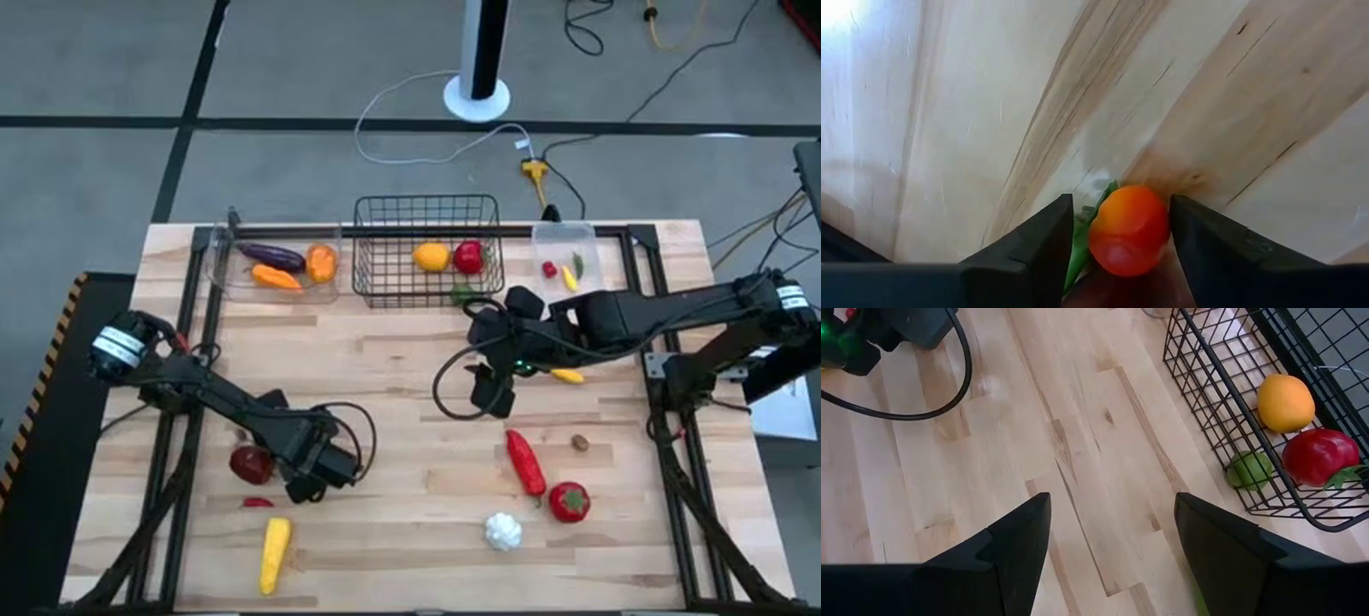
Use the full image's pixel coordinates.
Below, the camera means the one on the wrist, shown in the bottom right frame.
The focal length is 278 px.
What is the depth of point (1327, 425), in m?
0.375
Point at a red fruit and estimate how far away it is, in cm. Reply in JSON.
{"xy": [1322, 455], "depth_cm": 30.0}
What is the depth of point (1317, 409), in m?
0.380
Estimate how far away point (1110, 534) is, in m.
0.322
